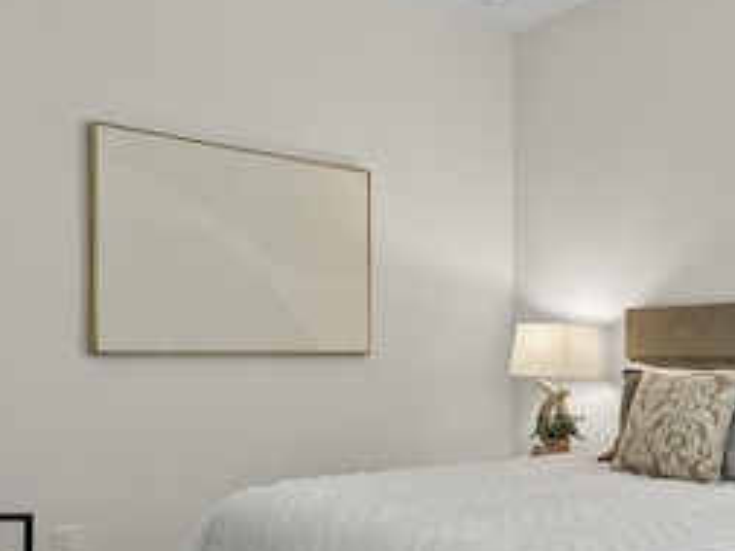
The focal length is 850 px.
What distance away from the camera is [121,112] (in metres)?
3.70

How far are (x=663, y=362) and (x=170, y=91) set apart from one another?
2.39m

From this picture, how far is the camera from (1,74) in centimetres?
350

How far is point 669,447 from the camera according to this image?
2642 millimetres

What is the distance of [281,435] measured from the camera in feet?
13.0

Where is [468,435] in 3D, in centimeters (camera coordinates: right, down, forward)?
(55, 86, 448)

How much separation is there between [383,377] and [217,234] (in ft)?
3.45

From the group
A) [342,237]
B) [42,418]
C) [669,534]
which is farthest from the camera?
[342,237]

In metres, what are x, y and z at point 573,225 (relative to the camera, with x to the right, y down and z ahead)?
(1.08, -0.26, 4.33)

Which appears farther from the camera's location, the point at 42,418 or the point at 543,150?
the point at 543,150

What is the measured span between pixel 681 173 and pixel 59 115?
2555mm

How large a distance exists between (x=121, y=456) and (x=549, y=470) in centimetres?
175

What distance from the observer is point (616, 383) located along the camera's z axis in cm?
402

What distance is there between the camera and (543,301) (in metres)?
4.49

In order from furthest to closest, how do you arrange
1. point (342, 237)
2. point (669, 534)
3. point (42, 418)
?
1. point (342, 237)
2. point (42, 418)
3. point (669, 534)

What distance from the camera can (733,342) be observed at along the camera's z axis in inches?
131

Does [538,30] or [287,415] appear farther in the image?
[538,30]

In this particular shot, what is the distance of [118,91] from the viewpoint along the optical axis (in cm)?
370

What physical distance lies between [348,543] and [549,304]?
2.82 meters

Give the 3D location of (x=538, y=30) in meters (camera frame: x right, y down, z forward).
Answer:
(0.96, -1.34, 4.71)

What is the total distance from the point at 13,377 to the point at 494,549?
235 centimetres

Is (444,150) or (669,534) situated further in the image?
(444,150)

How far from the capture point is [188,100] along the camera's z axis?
3.84 meters
